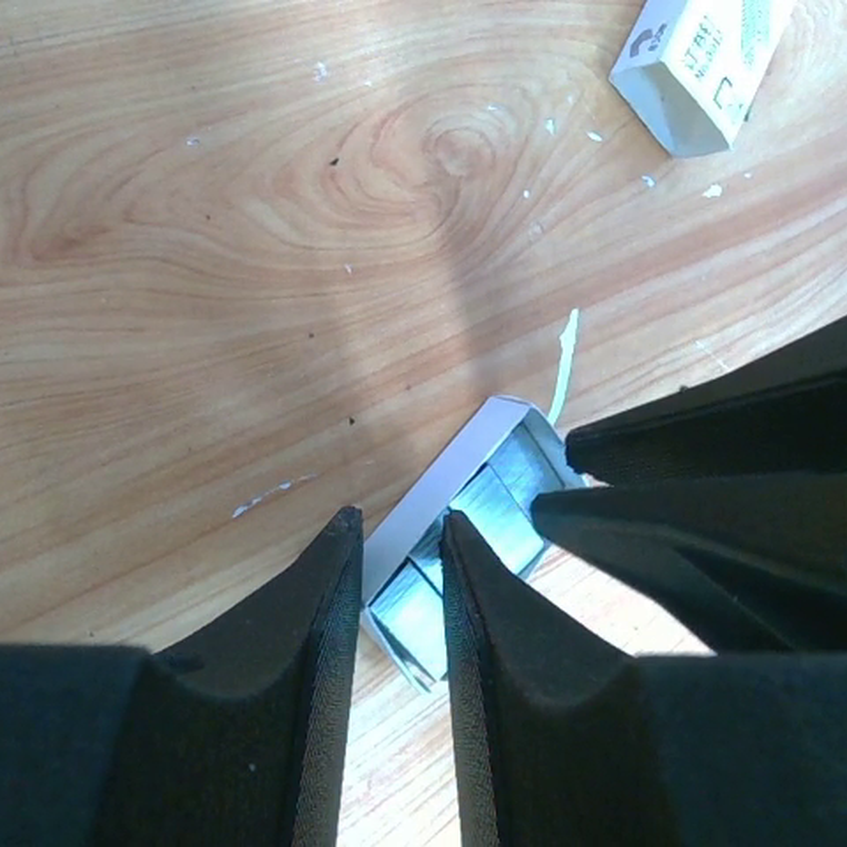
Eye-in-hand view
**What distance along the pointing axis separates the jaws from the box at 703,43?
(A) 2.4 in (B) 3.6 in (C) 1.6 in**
B

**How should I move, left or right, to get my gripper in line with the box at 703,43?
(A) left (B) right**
B

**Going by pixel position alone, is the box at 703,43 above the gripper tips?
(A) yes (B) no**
A

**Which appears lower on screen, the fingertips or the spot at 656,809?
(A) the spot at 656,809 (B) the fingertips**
A

